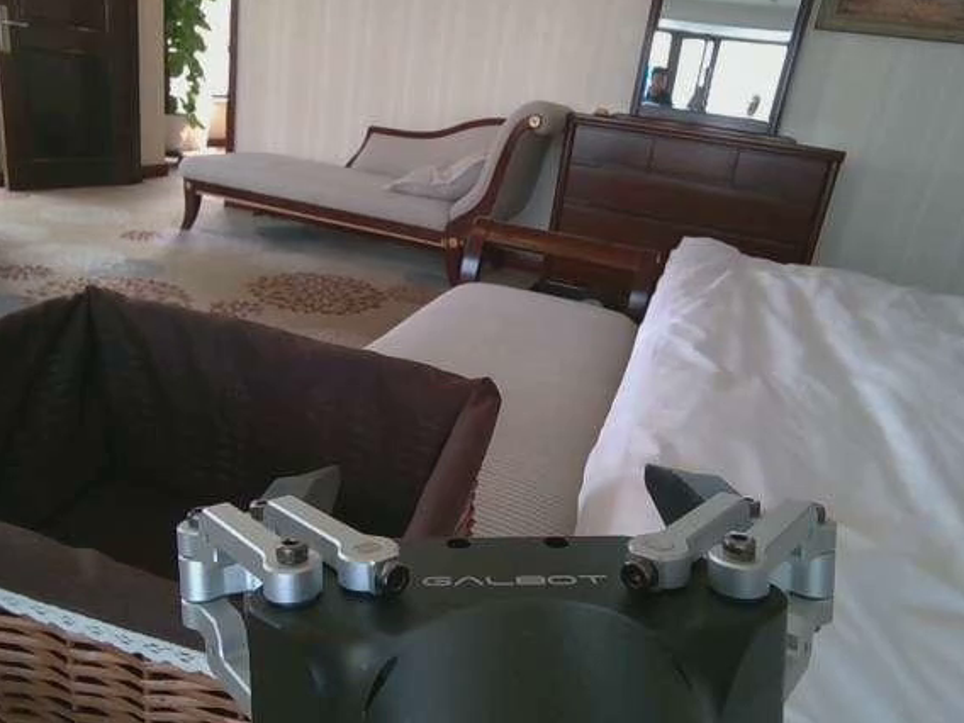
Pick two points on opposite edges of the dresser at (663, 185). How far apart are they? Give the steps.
True size ≈ 113.0 cm
Edge pixels: (559, 170), (825, 209)
Size in the image = √((825 − 559)² + (209 − 170)²) = 269 px
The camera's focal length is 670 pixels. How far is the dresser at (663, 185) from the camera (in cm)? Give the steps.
Distance = focal length × true size ÷ size in the image = 670 × 113.0 ÷ 269 = 281.4 cm
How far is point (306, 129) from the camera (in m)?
3.908
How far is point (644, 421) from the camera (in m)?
0.606
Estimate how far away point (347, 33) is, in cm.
368.5
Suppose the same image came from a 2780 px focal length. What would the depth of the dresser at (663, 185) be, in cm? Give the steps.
Distance = focal length × true size ÷ size in the image = 2780 × 113.0 ÷ 269 = 1167.8 cm
